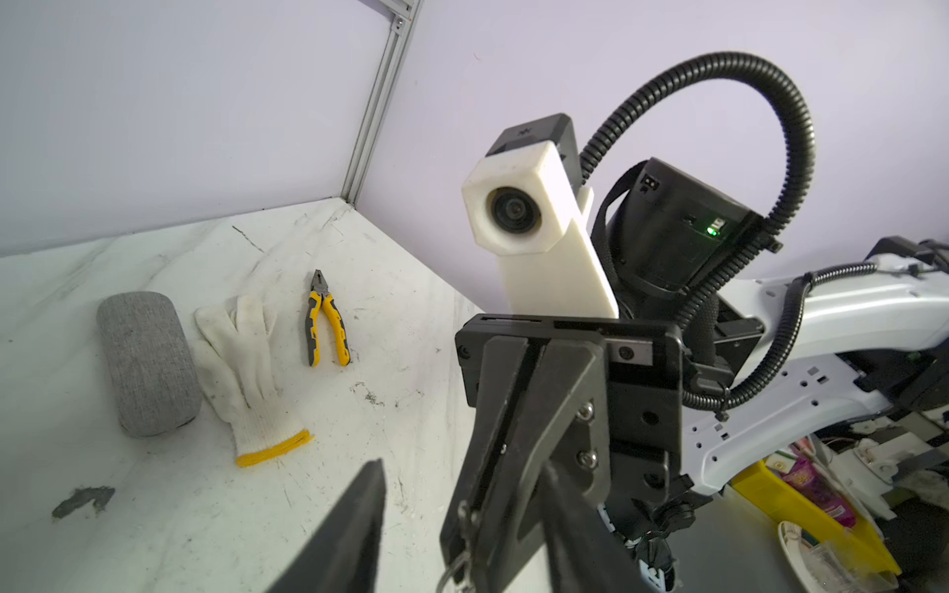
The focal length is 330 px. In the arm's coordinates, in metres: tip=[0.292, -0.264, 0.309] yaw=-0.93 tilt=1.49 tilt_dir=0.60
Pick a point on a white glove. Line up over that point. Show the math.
White glove: at (245, 369)
Going straight down, the gripper lands at: (447, 504)
Error right in the picture ≈ -0.135 m
Error up in the picture ≈ 0.222 m
Picture right, in the arm's axes = (cos(yaw), sin(yaw)) = (cos(-0.93), sin(-0.93)) = (0.598, -0.802)
Picture up, in the arm's axes = (-sin(yaw), cos(yaw)) = (0.802, 0.598)
Move = error right · picture right + error up · picture up = -0.135 · (0.598, -0.802) + 0.222 · (0.802, 0.598) = (0.097, 0.241) m
Goal = tip + move = (0.292, -0.264) + (0.097, 0.241) = (0.389, -0.023) m
Distance to move = √(0.097² + 0.241²) = 0.260 m
Lined up before the move (within 0.02 m)? 0.260 ≥ 0.02, so no
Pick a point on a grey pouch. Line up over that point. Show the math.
Grey pouch: at (146, 360)
Going straight down, the gripper lands at: (447, 504)
Error right in the picture ≈ -0.207 m
Error up in the picture ≈ 0.186 m
Picture right, in the arm's axes = (cos(yaw), sin(yaw)) = (cos(-0.93), sin(-0.93)) = (0.598, -0.802)
Picture up, in the arm's axes = (-sin(yaw), cos(yaw)) = (0.802, 0.598)
Move = error right · picture right + error up · picture up = -0.207 · (0.598, -0.802) + 0.186 · (0.802, 0.598) = (0.025, 0.277) m
Goal = tip + move = (0.292, -0.264) + (0.025, 0.277) = (0.317, 0.013) m
Distance to move = √(0.025² + 0.277²) = 0.278 m
Lined up before the move (within 0.02 m)? 0.278 ≥ 0.02, so no
